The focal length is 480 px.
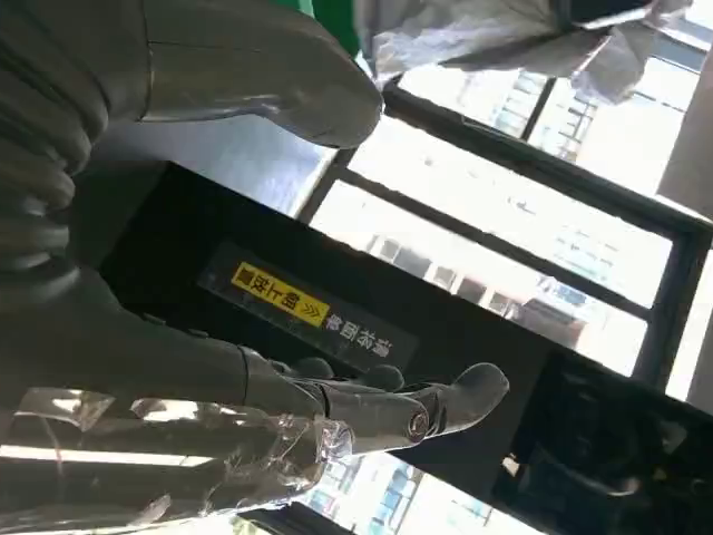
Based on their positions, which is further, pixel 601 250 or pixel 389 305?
pixel 601 250

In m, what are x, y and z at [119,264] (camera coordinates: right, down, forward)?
(-0.219, -0.002, 0.461)

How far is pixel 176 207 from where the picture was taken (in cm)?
47.1

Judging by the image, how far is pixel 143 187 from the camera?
469 millimetres

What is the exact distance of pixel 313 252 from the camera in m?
0.447

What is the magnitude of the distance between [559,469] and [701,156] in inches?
84.94

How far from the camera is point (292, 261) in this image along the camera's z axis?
1.463 feet

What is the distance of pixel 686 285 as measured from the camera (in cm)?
189.9

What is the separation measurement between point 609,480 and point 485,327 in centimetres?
15.6

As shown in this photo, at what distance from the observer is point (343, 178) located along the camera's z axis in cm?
245.7

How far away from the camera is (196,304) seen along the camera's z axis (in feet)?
1.458

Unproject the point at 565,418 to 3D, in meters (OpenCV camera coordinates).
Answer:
(0.173, 0.125, 0.386)

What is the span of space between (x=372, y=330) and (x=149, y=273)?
0.699ft

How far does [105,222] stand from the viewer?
1.442 feet

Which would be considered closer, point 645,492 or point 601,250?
point 645,492

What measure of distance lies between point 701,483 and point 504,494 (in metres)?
0.156

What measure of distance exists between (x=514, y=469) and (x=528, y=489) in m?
0.018

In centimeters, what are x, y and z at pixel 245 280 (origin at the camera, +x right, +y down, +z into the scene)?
(-10.0, 1.2, 44.6)

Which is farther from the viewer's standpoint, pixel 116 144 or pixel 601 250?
pixel 601 250

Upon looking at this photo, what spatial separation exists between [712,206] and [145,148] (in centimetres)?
220.9

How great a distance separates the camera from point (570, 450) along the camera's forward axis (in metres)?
0.379
